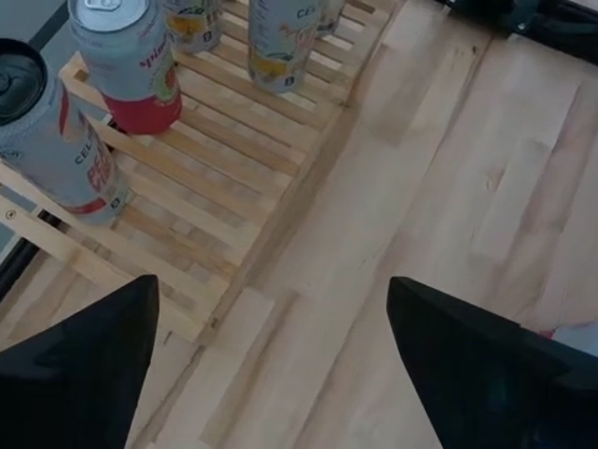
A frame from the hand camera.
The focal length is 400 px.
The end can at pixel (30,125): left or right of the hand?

Left.

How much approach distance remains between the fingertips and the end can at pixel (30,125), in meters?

Looks like 0.121 meters.

